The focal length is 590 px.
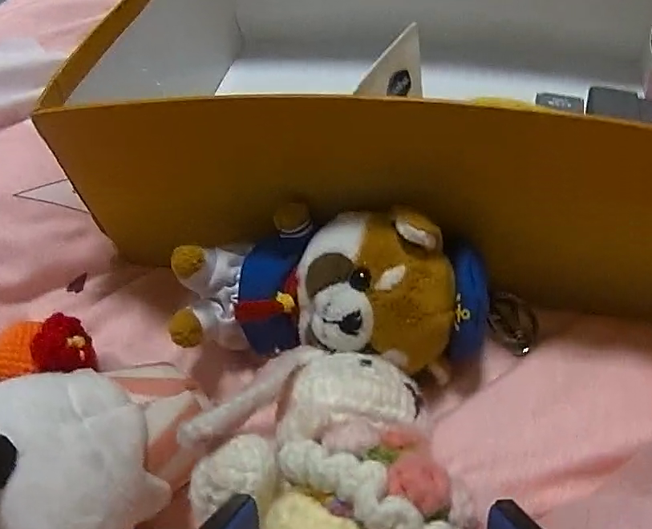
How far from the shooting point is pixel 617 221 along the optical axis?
209 mm

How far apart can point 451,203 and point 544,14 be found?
0.709 ft

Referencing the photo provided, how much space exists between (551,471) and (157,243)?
0.704ft

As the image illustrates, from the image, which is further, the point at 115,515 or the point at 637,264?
the point at 637,264

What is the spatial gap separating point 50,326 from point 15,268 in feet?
0.24

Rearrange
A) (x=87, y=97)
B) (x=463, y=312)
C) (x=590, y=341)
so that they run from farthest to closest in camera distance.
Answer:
(x=87, y=97) > (x=590, y=341) > (x=463, y=312)

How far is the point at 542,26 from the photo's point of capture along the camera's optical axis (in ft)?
1.20

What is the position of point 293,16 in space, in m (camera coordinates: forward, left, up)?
(0.411, 0.026, 0.182)

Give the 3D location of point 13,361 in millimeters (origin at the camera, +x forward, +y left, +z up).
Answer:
(228, 134, -36)

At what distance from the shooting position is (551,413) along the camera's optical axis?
0.22 m

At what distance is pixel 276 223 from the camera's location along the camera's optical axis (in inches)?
9.95

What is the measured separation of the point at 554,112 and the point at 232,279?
0.464 ft

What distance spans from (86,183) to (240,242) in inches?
3.23

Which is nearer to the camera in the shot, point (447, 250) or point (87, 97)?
point (447, 250)

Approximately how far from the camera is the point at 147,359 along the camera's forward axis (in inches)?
10.53

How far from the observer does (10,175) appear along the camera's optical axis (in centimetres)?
31.0

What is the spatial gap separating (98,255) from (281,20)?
0.22 m

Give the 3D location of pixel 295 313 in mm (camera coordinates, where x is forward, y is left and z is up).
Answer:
(239, 12, -19)

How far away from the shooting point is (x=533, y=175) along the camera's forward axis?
0.20 meters

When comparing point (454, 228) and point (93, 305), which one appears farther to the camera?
point (93, 305)

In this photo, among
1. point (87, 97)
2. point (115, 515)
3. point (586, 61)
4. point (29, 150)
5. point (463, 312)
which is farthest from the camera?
point (586, 61)

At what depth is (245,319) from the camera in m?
0.24

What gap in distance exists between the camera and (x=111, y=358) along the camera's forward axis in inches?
10.56
